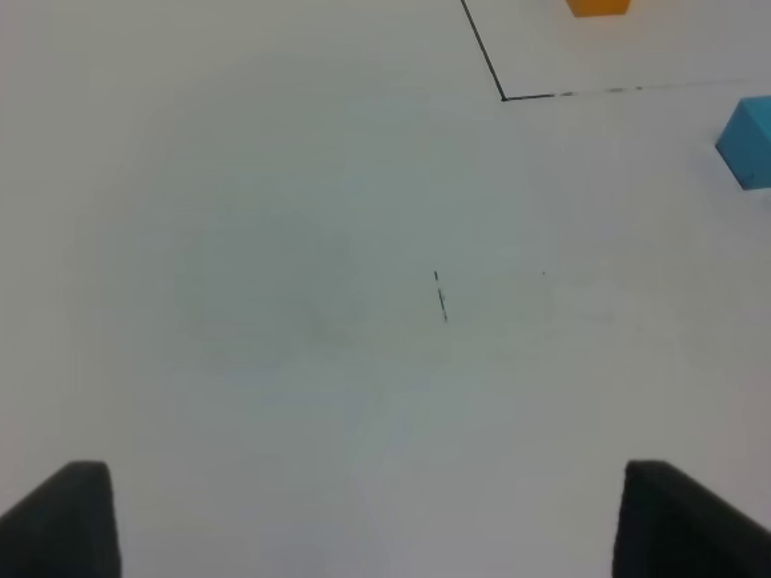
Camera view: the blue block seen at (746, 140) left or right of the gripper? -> right
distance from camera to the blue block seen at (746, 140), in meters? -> 0.486
